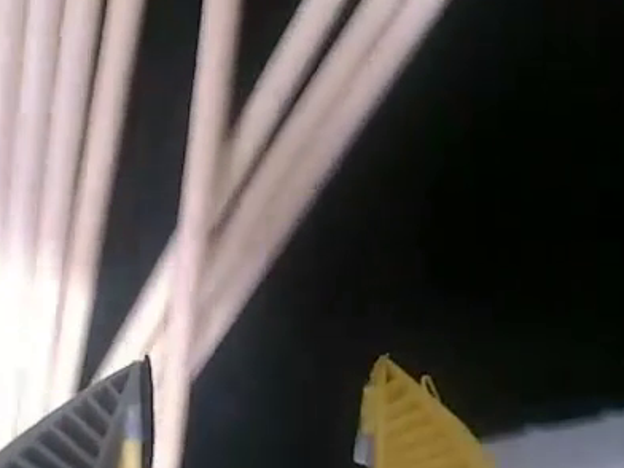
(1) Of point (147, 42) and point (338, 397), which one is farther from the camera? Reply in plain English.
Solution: Between point (147, 42) and point (338, 397), the one that lies farther from the camera is point (338, 397).
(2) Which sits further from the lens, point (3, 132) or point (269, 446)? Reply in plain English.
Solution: Given point (269, 446) and point (3, 132), the farther one from the lens is point (269, 446).
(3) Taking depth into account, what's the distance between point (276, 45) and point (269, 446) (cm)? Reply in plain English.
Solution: The distance from point (276, 45) to point (269, 446) is 8.7 cm.
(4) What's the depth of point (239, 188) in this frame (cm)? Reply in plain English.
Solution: The z-distance from the camera to point (239, 188) is 14.2 cm.
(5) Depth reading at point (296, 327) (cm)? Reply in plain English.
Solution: From the viewpoint of this photo, point (296, 327) is 15.4 cm away.
